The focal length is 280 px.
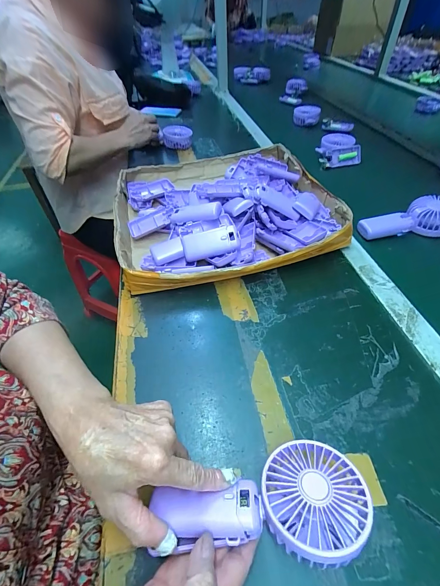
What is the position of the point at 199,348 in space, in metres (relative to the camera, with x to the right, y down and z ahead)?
(-0.028, 0.077, 0.392)

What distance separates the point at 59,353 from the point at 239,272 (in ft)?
0.873

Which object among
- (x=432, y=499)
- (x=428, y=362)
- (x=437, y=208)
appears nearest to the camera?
(x=432, y=499)

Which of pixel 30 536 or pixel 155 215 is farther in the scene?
pixel 155 215

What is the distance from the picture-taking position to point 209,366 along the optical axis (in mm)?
369

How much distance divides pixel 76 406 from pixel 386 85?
2113 mm

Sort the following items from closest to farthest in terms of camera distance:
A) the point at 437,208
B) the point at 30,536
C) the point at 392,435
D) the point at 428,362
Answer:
the point at 30,536
the point at 392,435
the point at 428,362
the point at 437,208

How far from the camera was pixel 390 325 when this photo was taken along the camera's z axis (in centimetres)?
40.4

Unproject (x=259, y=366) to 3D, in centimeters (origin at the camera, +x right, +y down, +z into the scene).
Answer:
(5.1, 9.7, 36.8)

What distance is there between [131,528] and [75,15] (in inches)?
42.32

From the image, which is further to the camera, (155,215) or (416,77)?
(416,77)

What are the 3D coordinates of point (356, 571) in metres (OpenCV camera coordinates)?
(0.116, 0.236, 0.237)

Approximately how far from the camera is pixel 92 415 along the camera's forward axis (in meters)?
0.231

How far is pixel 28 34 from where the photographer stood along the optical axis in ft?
1.929

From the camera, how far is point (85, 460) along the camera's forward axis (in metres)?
0.211

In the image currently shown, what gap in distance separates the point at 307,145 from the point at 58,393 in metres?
1.204

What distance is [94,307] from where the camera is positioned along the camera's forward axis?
1324mm

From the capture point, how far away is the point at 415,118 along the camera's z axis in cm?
120.8

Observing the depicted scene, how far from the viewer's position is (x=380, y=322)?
1.340 ft

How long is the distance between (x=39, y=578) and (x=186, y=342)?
255 mm

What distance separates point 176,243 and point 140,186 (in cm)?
25.3

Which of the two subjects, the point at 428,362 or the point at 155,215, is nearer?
the point at 428,362

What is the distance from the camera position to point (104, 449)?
21.4 cm
